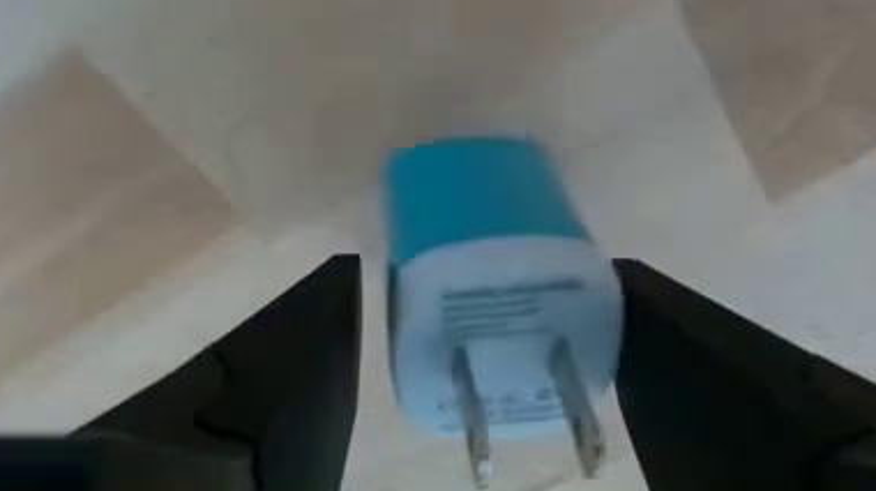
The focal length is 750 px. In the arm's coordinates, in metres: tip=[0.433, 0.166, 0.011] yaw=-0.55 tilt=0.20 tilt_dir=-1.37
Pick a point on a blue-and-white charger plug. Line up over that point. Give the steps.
Blue-and-white charger plug: pixel (503, 284)
Spot straight below the gripper: (489, 289)
Offset right in the image ≈ -0.003 m
Offset up in the image ≈ 0.015 m
Image right, in the arm's axes = (cos(yaw), sin(yaw)) = (cos(-0.55), sin(-0.55)) = (0.853, -0.523)
Image up, in the arm's axes = (-sin(yaw), cos(yaw)) = (0.523, 0.853)
Move = offset right × image right + offset up × image up = -0.003 × (0.853, -0.523) + 0.015 × (0.523, 0.853) = (0.005, 0.014) m
Goal = tip + move = (0.433, 0.166) + (0.005, 0.014) = (0.438, 0.180) m
Length of the move = √(0.005² + 0.014²) = 0.015 m
Already lined up (within 0.02 m)? 0.015 < 0.02, so yes
